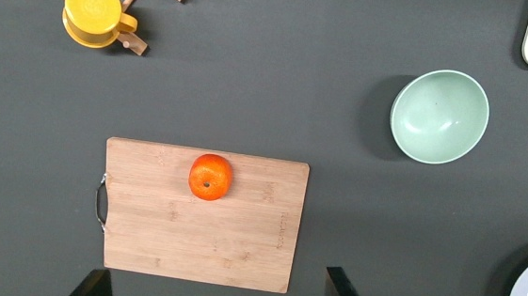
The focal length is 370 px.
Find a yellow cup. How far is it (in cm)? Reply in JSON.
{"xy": [94, 19], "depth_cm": 45.8}
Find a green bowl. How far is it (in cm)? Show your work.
Location: (440, 113)
Edges: (415, 79), (464, 153)
Size in pixels = √((464 - 415)² + (153 - 79)²) = 89 px
True size ≈ 13.0 cm
Distance from the camera = focal length · true size / size in pixels = 370 · 13.0 / 89 = 54.0 cm
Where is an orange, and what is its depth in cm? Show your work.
Location: (212, 174)
Edges: (203, 198), (217, 155)
Size in pixels = √((217 - 203)² + (198 - 155)²) = 45 px
True size ≈ 6.9 cm
Distance from the camera = focal length · true size / size in pixels = 370 · 6.9 / 45 = 56.7 cm
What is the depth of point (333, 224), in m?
0.619
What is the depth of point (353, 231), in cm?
62.0
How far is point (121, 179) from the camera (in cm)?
60.9
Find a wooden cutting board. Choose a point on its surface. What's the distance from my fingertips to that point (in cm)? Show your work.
Where the fingertips would meet: at (219, 292), depth ≈ 16.4 cm
Wooden cutting board: at (234, 240), depth ≈ 62.4 cm
Forward = object depth - fingertip depth = 62.4 - 16.4 = 46.0 cm
Right of the fingertips ≈ -0.3 cm
Down from the fingertips ≈ 8.5 cm
Straight-line distance = √(forward² + right² + down²) = √(46.0² + (-0.3)² + 8.5²) = 46.8 cm
